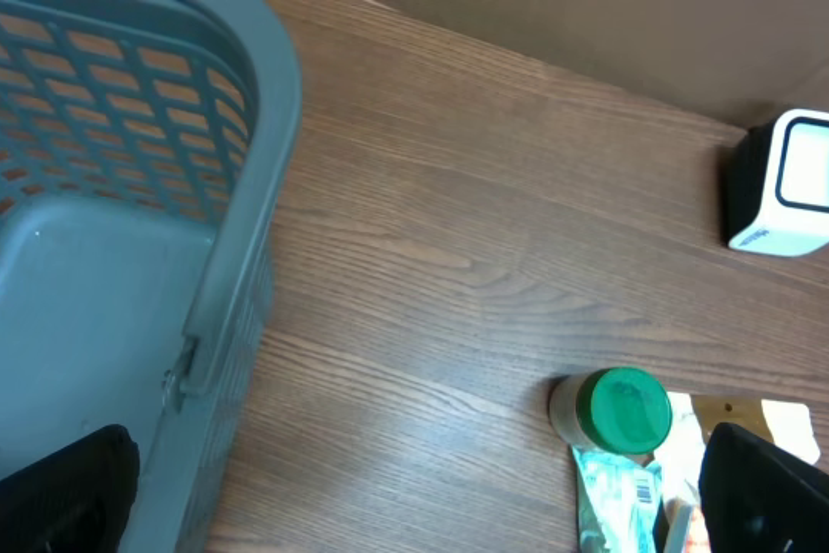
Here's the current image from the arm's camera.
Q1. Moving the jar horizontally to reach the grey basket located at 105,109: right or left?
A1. left

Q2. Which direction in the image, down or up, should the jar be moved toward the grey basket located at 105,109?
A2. up

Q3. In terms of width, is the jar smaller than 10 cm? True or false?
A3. true

